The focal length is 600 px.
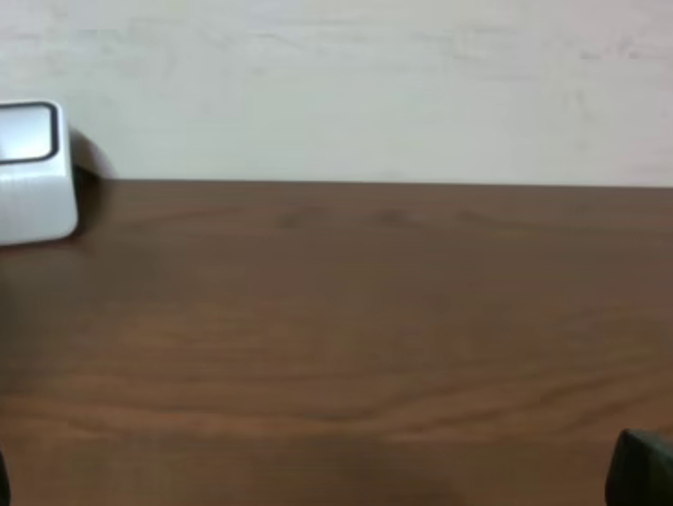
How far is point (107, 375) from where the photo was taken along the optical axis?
0.348 meters

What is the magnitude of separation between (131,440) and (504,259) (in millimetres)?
319

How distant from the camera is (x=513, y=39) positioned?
55.4 cm

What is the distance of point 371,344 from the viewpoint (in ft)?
1.266

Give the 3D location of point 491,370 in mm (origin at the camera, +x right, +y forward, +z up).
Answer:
(94, 370, -72)

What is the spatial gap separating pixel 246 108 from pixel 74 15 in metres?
0.170

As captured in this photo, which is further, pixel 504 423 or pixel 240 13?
pixel 240 13

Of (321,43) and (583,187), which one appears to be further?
(583,187)

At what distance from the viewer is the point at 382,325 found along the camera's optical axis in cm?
40.5

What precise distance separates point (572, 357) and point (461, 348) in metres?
0.069

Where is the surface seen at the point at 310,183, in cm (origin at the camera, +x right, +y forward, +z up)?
(-2.7, 60.8, 6.9)

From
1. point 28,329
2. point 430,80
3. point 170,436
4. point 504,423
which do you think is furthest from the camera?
point 430,80

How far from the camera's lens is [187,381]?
0.347m

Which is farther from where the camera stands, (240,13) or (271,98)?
(271,98)

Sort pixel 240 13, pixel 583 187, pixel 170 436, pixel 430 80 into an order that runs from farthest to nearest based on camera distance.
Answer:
pixel 583 187, pixel 430 80, pixel 240 13, pixel 170 436

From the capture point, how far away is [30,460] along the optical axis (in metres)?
0.289

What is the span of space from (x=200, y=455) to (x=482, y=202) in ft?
1.270

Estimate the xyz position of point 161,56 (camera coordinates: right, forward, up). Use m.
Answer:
(-0.161, 0.543, 0.180)

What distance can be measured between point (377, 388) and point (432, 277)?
0.440 feet

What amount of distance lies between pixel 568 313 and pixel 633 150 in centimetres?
26.8

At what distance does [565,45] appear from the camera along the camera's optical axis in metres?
0.559

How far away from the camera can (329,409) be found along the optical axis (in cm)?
33.4

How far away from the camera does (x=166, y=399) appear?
0.332 m
